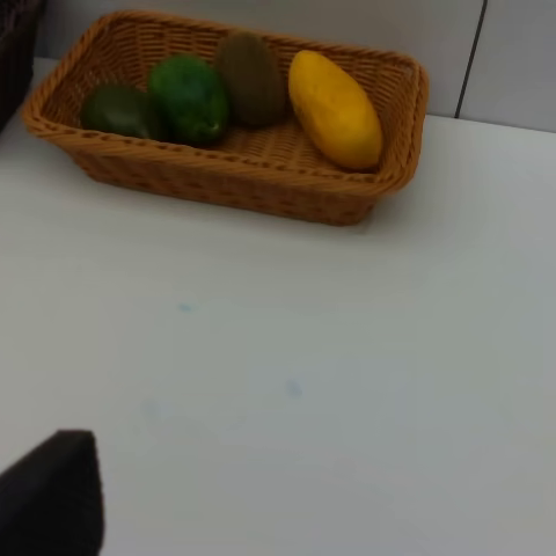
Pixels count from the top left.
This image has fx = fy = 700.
Q: Please work out how wide the green fruit at <185, 87> is. Measure in inches.
A: About 2 inches
Q: The fuzzy brown kiwi — real length in inches?
A: About 3 inches
